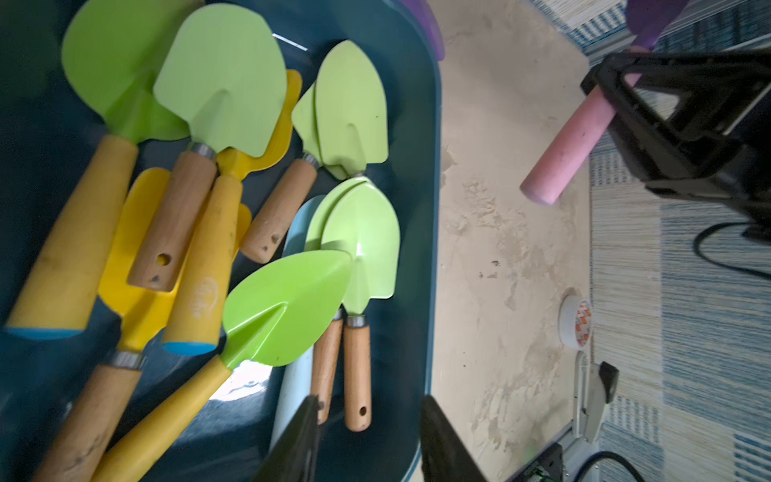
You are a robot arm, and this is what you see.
| the green-bladed shovel located at 288,304 horizontal side vs hand | left |
| end effector approach distance the green-bladed shovel located at 288,304 (mm) | 100 |
| lateral correction for the yellow shovel located at 119,269 | left |
